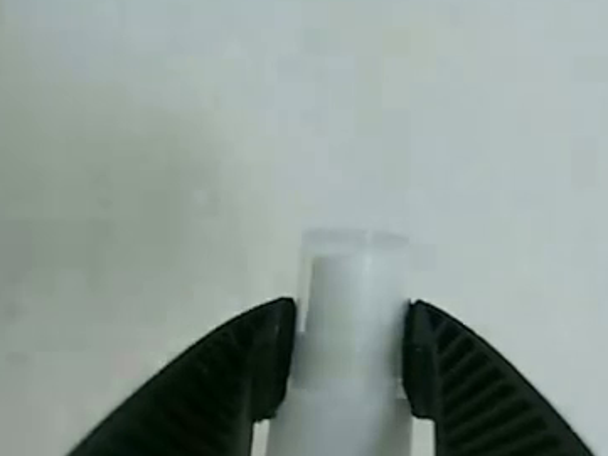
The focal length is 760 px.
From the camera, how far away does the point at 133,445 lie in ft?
0.323

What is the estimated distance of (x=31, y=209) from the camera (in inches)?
9.14

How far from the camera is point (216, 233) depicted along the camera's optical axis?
0.228m

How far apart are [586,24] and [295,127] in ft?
0.310

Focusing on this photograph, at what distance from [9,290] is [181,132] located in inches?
2.66

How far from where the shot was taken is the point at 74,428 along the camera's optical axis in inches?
8.79

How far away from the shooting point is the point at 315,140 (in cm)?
22.9

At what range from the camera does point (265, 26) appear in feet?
0.776

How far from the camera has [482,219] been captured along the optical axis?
22.2cm

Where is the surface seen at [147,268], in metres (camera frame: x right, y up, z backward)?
(-0.046, -0.012, -0.229)

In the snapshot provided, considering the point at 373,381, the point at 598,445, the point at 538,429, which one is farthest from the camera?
the point at 598,445

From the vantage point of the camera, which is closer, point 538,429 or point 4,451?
point 538,429

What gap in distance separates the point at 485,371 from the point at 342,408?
0.099ft

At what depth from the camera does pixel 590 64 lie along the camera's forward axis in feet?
0.740

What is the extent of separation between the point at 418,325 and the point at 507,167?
107mm

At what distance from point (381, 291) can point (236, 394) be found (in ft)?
0.126

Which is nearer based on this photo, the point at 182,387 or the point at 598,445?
the point at 182,387

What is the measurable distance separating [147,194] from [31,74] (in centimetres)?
5.1

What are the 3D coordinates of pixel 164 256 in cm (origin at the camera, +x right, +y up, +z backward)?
(-4.1, -0.9, -22.9)

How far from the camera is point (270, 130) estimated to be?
231 millimetres

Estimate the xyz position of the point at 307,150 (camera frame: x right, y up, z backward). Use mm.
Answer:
(1, 23, -229)

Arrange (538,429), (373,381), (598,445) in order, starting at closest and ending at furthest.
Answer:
(538,429) → (373,381) → (598,445)

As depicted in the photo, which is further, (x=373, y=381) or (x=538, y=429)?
(x=373, y=381)
